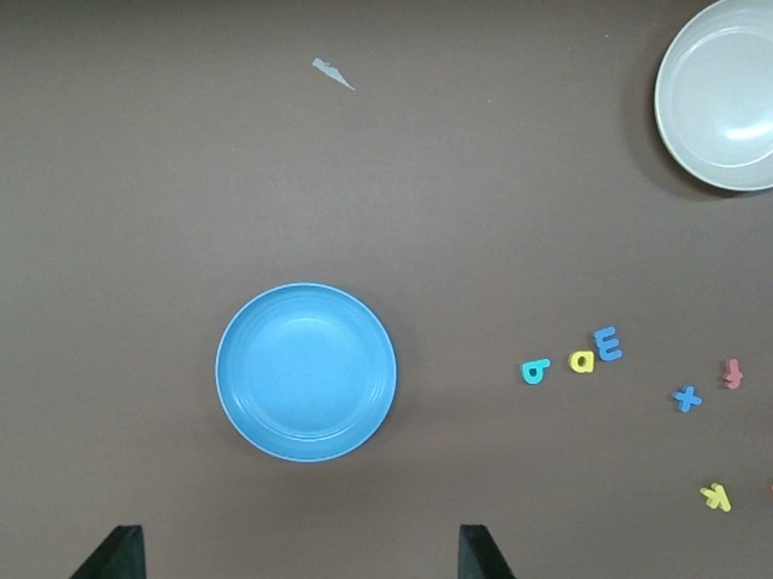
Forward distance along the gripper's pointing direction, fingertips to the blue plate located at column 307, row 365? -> 43.4cm.
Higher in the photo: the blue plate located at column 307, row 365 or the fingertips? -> The blue plate located at column 307, row 365.
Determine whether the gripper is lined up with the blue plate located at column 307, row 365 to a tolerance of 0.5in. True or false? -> False.
